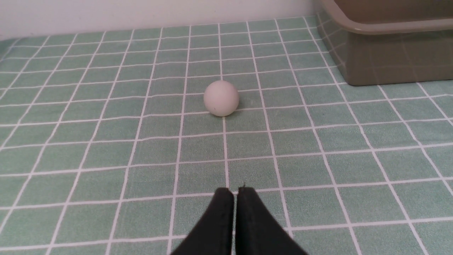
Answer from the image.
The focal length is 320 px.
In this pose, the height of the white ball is 3.4 cm.
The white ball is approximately 3.9 cm in width.
